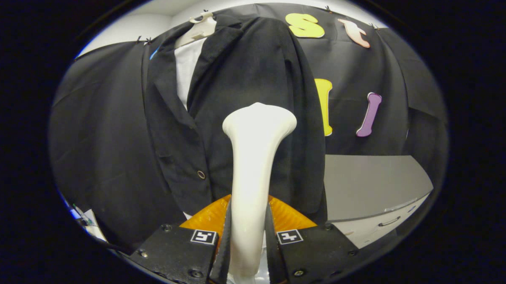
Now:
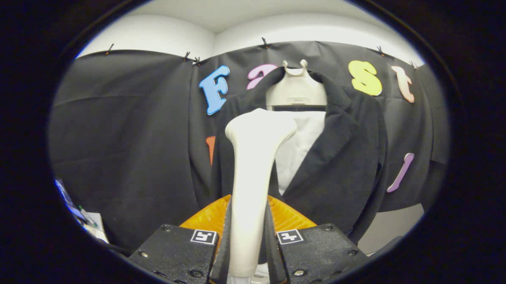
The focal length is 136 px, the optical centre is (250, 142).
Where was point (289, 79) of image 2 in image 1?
[195, 26]
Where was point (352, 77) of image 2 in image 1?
[289, 24]
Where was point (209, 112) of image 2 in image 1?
hidden
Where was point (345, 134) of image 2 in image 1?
[225, 41]
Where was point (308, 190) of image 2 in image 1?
[204, 99]
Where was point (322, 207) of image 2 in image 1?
[224, 115]
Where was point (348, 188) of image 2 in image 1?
[246, 89]
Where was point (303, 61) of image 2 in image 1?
[206, 13]
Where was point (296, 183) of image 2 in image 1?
[191, 94]
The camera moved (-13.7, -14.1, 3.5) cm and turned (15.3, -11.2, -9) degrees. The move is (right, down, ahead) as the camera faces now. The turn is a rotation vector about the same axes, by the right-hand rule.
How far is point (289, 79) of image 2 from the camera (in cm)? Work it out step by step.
Match in image 1: (195, 26)
Lens distortion: too large to triangulate
Depth ≈ 26.7 cm
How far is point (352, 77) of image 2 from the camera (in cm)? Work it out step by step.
Match in image 1: (289, 24)
Lens distortion: too large to triangulate
Depth ≈ 45.1 cm
